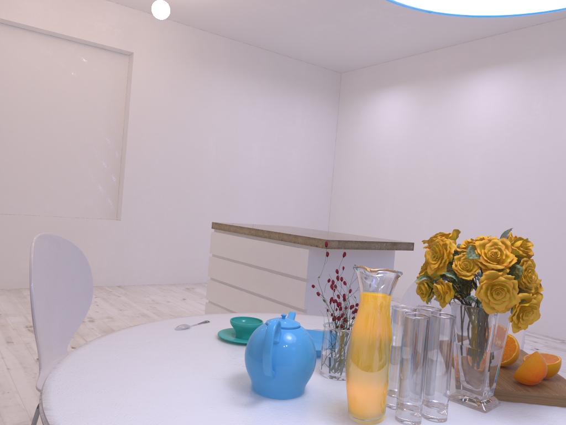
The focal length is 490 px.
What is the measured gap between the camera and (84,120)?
505 centimetres

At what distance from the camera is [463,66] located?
5.36 m

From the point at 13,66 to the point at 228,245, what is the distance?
3.14m

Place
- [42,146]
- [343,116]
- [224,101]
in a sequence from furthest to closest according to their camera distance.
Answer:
[343,116] → [224,101] → [42,146]

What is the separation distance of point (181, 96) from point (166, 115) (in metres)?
0.29

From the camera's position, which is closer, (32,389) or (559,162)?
(32,389)

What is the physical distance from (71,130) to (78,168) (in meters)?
0.39

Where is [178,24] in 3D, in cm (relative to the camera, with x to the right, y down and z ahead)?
(-116, -210, 546)

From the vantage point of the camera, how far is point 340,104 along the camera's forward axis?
22.7ft

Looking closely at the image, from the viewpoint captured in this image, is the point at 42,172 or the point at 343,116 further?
the point at 343,116

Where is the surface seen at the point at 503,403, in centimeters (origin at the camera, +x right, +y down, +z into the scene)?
(44, 38, 98)

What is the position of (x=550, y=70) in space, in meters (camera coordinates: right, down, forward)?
(2.51, -1.33, 4.60)

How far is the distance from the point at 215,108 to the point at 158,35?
39.6 inches

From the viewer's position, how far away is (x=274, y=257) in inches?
106

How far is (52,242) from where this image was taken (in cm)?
156

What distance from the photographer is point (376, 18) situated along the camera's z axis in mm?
4897

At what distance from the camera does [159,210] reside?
545 cm

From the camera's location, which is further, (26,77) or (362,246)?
(26,77)

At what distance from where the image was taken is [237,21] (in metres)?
5.29

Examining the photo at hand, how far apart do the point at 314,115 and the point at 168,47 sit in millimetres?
2184

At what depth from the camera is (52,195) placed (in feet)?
16.1

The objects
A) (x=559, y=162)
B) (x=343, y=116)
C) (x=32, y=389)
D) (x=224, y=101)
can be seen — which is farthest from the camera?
(x=343, y=116)

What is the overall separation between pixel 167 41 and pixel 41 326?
453 centimetres
